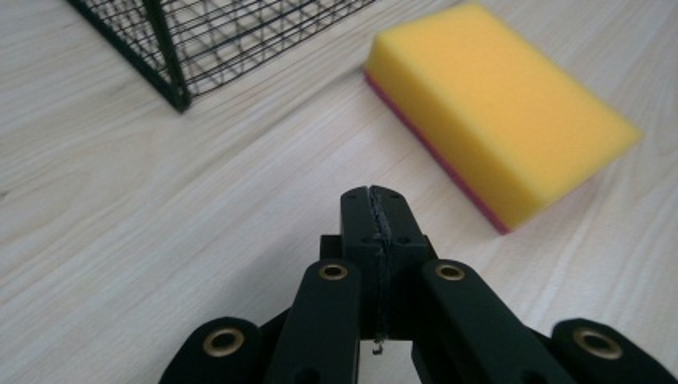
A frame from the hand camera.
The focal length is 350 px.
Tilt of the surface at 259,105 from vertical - 90 degrees
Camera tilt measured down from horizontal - 61 degrees
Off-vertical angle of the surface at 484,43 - 89 degrees
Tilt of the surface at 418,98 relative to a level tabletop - 87 degrees
